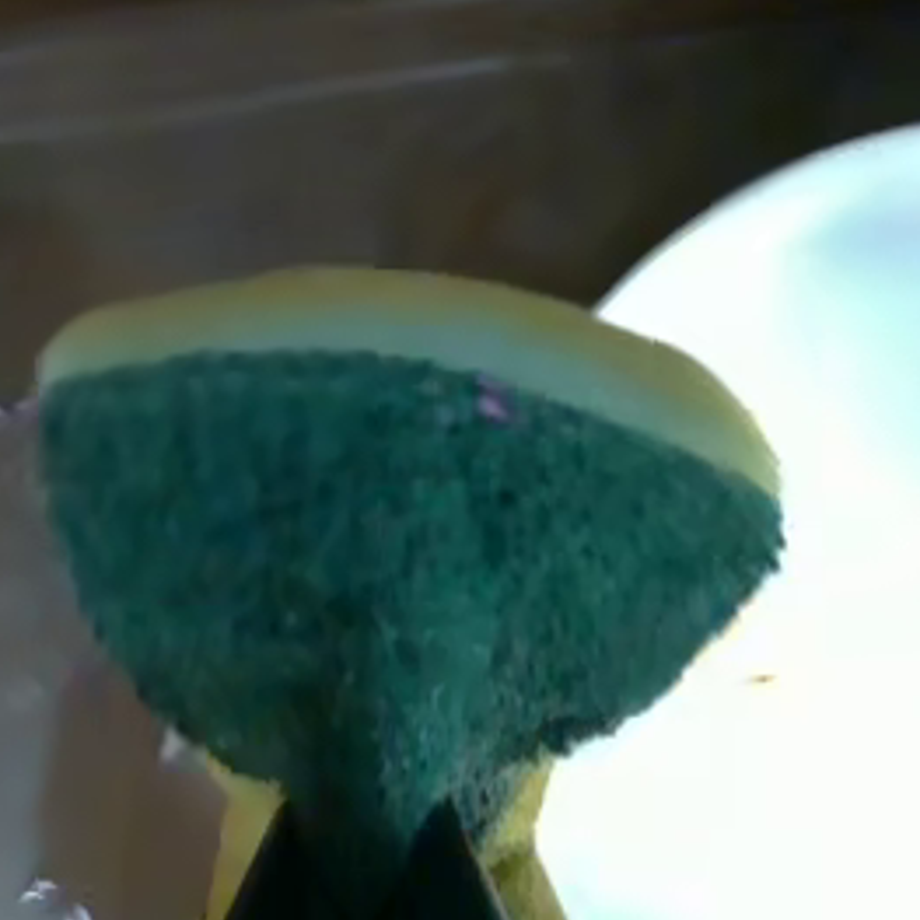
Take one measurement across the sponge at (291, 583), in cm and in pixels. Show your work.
Physical span ≈ 4.8 cm
Opposite edges: (49, 502), (650, 703)
Span in pixels = √((650 - 49)² + (703 - 502)²) = 634 px
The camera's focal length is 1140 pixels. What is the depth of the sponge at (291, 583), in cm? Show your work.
Distance = focal length · physical span / span in pixels = 1140 · 4.8 / 634 = 8.6 cm
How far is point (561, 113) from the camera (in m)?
0.21
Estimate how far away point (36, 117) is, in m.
0.20
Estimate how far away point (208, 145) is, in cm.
20.4
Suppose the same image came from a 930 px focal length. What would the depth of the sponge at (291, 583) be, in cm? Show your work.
Distance = focal length · physical span / span in pixels = 930 · 4.8 / 634 = 7.0 cm
